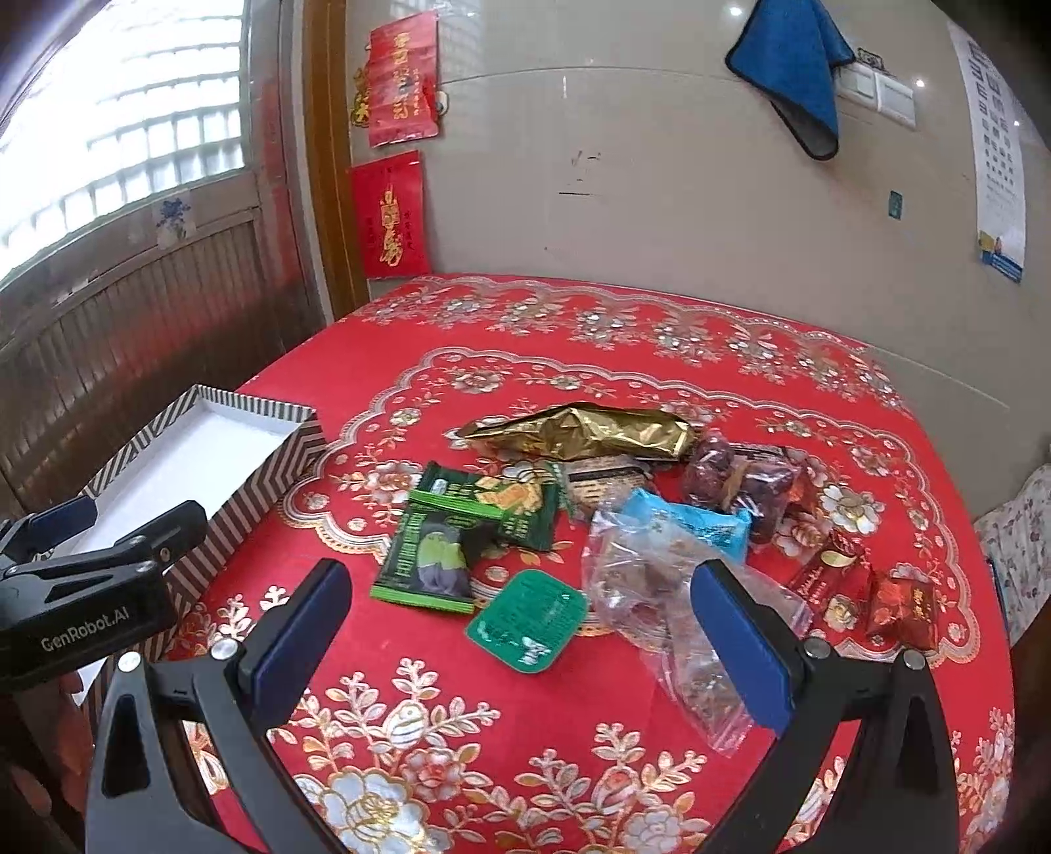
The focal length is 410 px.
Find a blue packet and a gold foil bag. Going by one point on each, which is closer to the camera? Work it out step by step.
Blue packet: pixel (724, 532), depth ≈ 20.2 cm
Gold foil bag: pixel (575, 431), depth ≈ 29.0 cm
Depths: 20.2 < 29.0
Answer: blue packet
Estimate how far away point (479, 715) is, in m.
0.161
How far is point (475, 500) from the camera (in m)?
0.256
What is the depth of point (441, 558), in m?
0.213
